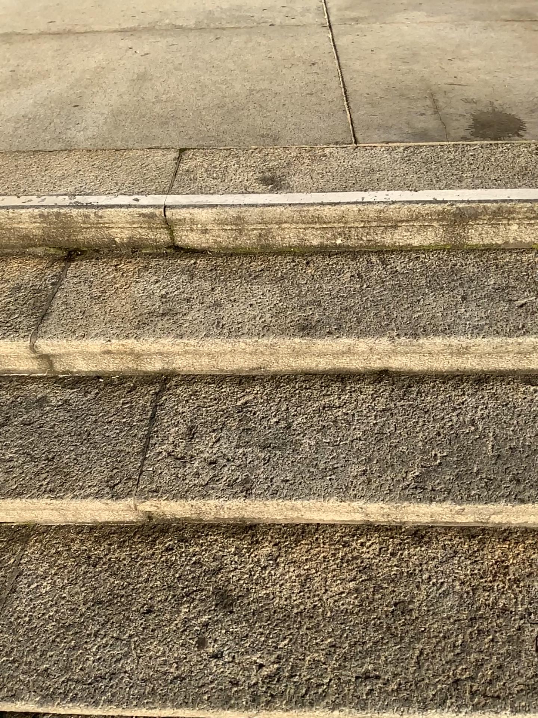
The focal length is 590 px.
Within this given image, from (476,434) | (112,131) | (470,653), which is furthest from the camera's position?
(112,131)

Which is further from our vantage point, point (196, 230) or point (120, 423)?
point (196, 230)

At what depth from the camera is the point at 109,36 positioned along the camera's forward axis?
2662mm

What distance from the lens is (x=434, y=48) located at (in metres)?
2.37

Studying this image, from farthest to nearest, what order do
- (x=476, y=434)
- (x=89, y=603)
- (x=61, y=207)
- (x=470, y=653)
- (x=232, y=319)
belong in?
(x=61, y=207)
(x=232, y=319)
(x=476, y=434)
(x=89, y=603)
(x=470, y=653)

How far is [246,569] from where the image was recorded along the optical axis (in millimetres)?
1147

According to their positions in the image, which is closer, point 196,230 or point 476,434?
point 476,434

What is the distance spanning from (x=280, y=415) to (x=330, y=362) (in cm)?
16

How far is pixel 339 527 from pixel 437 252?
704mm

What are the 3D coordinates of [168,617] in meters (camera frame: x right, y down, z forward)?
(-0.18, 0.48, 1.08)

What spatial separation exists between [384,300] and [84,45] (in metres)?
2.02

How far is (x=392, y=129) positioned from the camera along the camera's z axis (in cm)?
172

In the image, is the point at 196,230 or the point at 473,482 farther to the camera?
the point at 196,230

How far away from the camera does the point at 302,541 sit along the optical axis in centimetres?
119

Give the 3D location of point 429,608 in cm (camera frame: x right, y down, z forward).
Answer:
(29, 47, 108)

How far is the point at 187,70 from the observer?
7.29ft

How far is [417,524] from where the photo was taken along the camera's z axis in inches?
47.0

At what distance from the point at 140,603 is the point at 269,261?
82cm

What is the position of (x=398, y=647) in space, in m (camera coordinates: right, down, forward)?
(0.23, 0.51, 1.03)

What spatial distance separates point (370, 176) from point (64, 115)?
1037 mm

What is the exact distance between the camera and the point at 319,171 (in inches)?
59.7

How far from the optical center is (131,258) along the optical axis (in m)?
1.50

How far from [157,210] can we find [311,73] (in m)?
1.09
